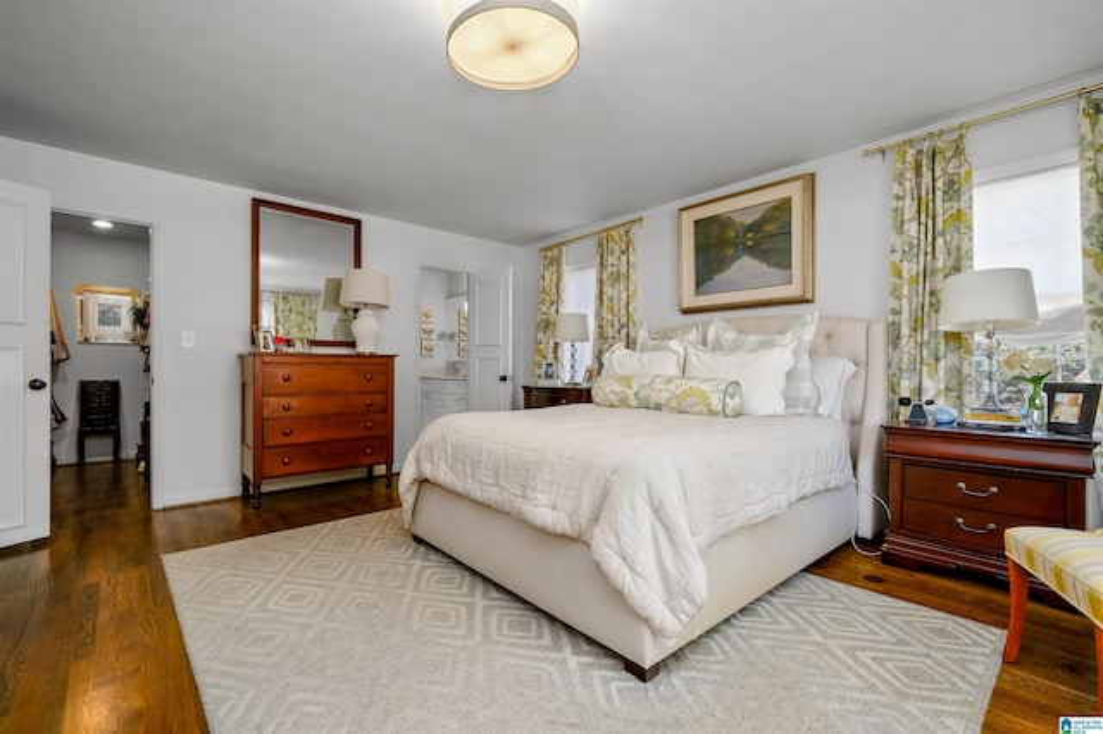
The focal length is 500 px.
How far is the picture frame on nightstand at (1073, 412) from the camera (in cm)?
215.4
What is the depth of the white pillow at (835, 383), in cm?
285.4
